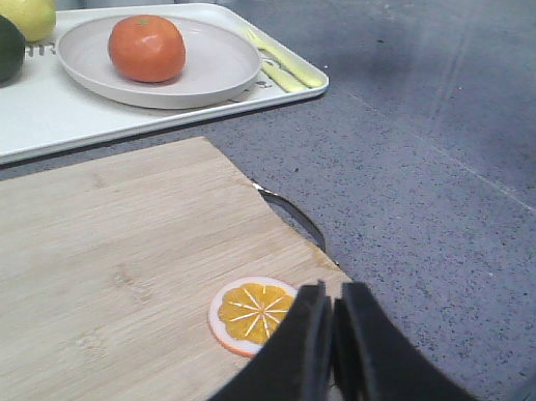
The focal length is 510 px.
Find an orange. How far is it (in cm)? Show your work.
Position in the image: (146, 45)
Edges: (146, 15), (146, 82)
Apparent size = 82 - 15 = 67 px
True size ≈ 6.3 cm
Distance = focal length × true size / apparent size = 510 × 6.3 / 67 = 48.0 cm
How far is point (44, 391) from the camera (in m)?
0.245
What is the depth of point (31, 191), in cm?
34.9
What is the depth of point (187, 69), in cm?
56.0
